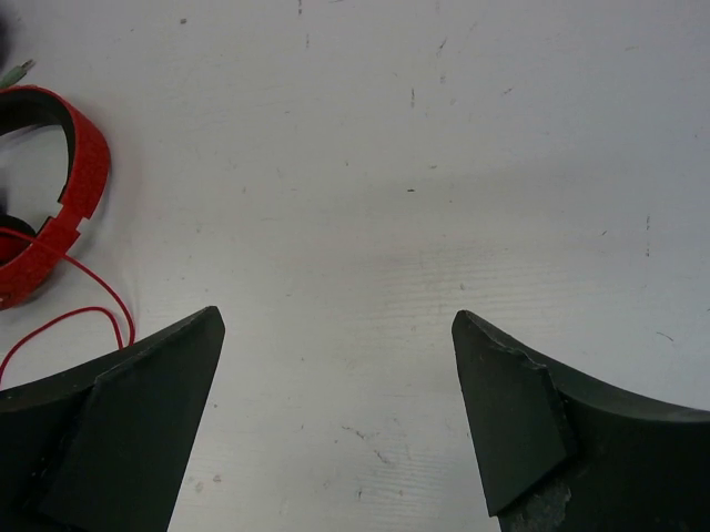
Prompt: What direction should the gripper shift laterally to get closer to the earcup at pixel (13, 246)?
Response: left

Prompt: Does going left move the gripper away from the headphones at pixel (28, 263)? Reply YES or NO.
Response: NO

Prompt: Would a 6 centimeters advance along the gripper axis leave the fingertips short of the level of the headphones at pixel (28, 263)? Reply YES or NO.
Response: YES

